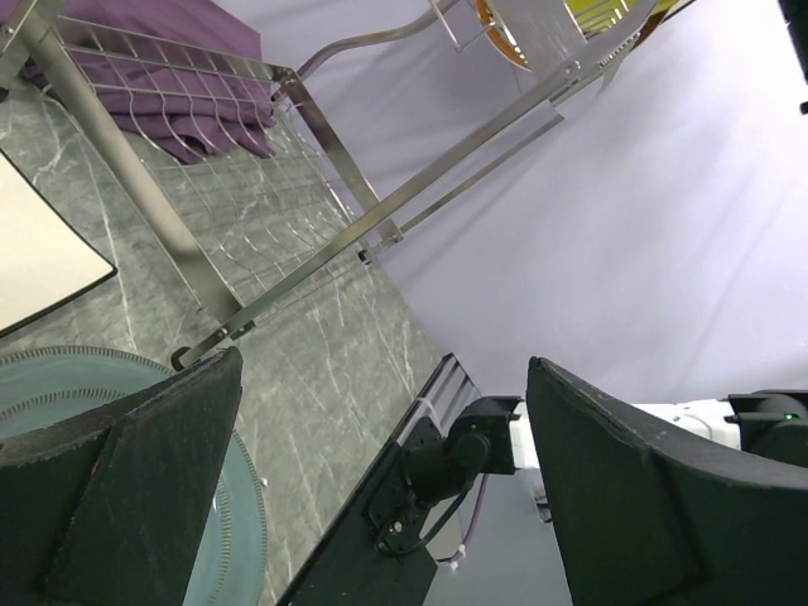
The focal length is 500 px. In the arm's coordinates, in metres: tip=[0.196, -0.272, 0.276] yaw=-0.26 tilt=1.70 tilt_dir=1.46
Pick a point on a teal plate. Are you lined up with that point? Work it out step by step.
Teal plate: at (52, 384)
Going straight down, the gripper lands at: (8, 585)
Gap right in the image ≈ -0.046 m (measured parallel to the ground, though from here the point appears right of the landing spot)
Gap up in the image ≈ 0.088 m
Image right, in the arm's axes = (cos(yaw), sin(yaw)) = (cos(-0.26), sin(-0.26)) = (0.966, -0.257)
Image up, in the arm's axes = (-sin(yaw), cos(yaw)) = (0.257, 0.966)
Move = gap right · image right + gap up · image up = -0.046 · (0.966, -0.257) + 0.088 · (0.257, 0.966) = (-0.022, 0.097) m
Target = tip + move = (0.196, -0.272) + (-0.022, 0.097) = (0.174, -0.175) m
Length of the move = √((-0.022)² + 0.097²) = 0.099 m
Lined up (within 0.02 m)? 0.099 ≥ 0.02, so no
